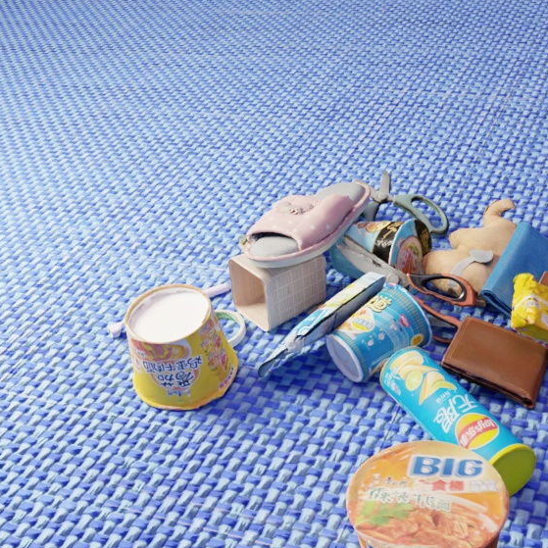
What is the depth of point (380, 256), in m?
1.235
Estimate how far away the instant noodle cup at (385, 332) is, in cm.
114.3
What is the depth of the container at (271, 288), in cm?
126.5
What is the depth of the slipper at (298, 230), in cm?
126.9
